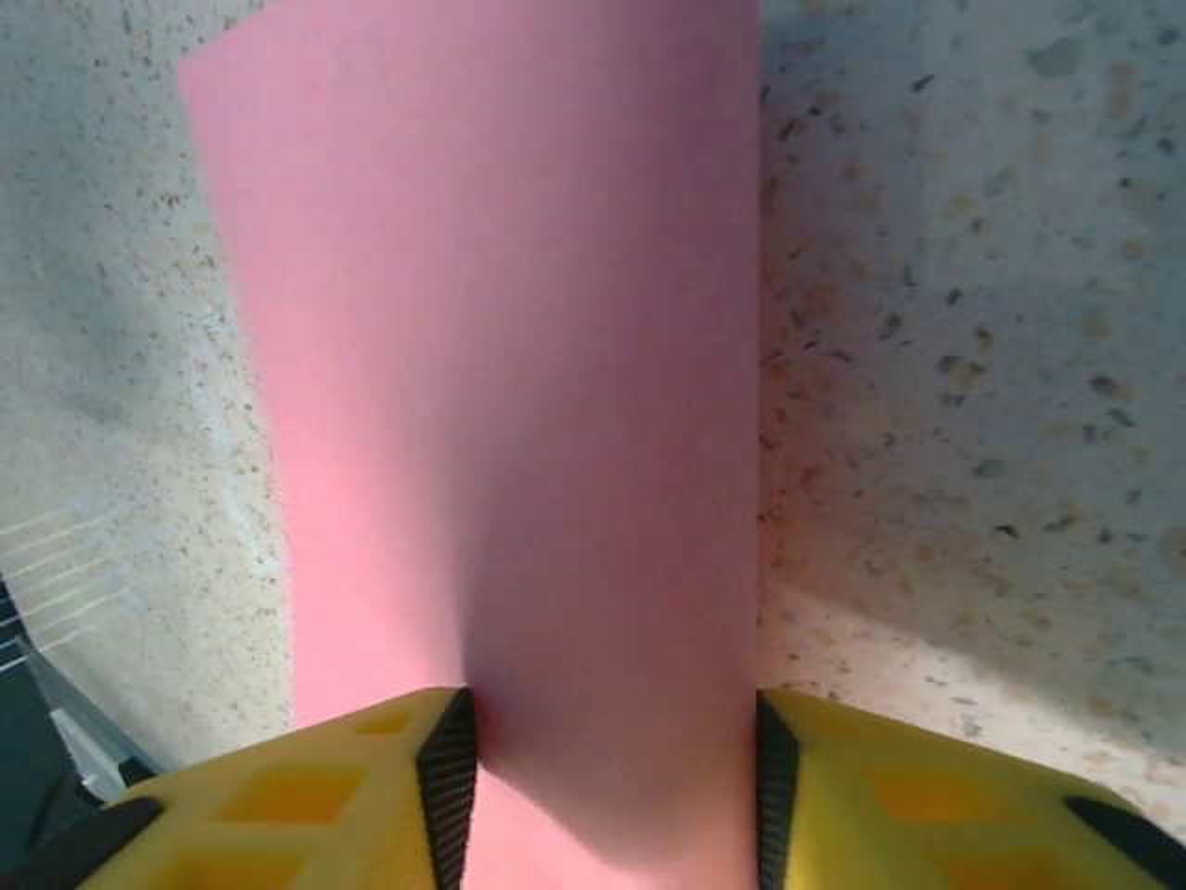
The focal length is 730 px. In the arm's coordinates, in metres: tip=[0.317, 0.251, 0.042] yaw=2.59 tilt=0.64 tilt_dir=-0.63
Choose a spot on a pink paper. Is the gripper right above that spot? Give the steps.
Pink paper: at (488, 204)
Where the gripper would land: (606, 722)
Error right in the image ~ -0.023 m
Error up in the image ~ 0.061 m
Image right, in the arm's axes = (cos(yaw), sin(yaw)) = (cos(2.59), sin(2.59)) = (-0.852, 0.524)
Image up, in the arm's axes = (-sin(yaw), cos(yaw)) = (-0.524, -0.852)
Move = error right * image right + error up * image up = -0.023 * (-0.852, 0.524) + 0.061 * (-0.524, -0.852) = (-0.012, -0.064) m
New position = tip + move = (0.317, 0.251) + (-0.012, -0.064) = (0.305, 0.187) m
Distance to move = sqrt((-0.012)**2 + (-0.064)**2) = 0.065 m
Lined up (within 0.02 m)? 0.065 >= 0.02, so no
